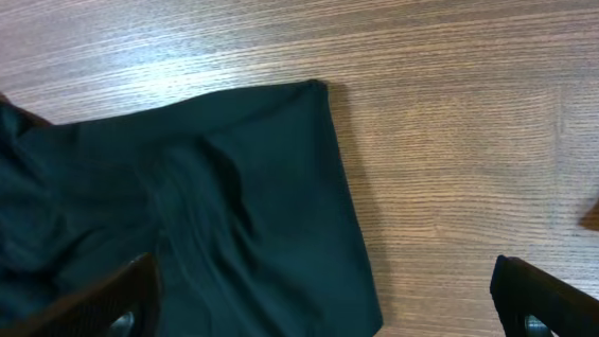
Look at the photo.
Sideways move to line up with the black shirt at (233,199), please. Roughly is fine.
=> left: 8 centimetres
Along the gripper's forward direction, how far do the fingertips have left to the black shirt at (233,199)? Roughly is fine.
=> 15 centimetres
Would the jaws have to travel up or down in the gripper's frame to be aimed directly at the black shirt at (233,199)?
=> down
